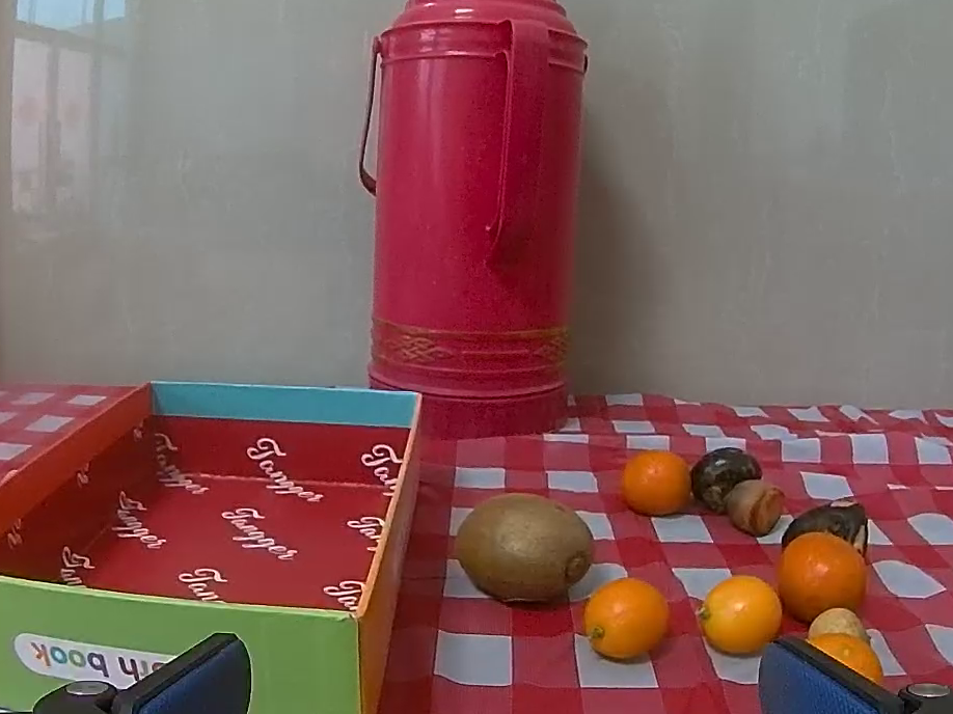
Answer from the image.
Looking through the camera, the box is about 41 centimetres away.
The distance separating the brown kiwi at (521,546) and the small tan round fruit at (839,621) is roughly 14 centimetres.
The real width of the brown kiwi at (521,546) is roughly 6 centimetres.
